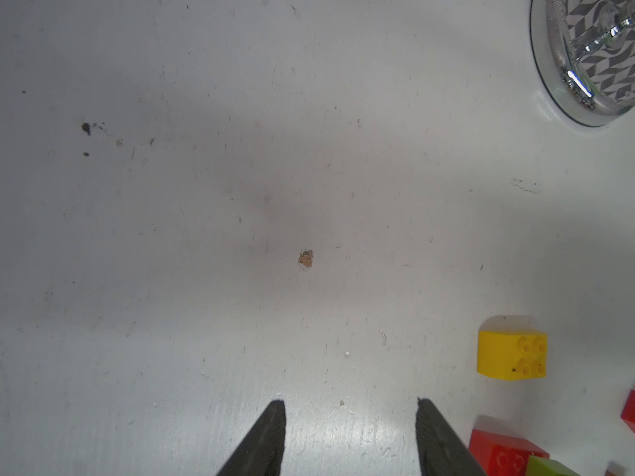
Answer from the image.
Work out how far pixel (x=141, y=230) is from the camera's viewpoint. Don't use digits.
fifteen centimetres

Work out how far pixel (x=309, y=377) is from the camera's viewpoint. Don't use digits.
seventeen centimetres

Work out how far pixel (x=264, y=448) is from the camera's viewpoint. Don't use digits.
seven centimetres

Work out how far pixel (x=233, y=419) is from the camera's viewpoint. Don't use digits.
sixteen centimetres

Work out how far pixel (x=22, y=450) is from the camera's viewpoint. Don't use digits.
thirteen centimetres

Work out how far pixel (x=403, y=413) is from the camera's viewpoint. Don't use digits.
eighteen centimetres

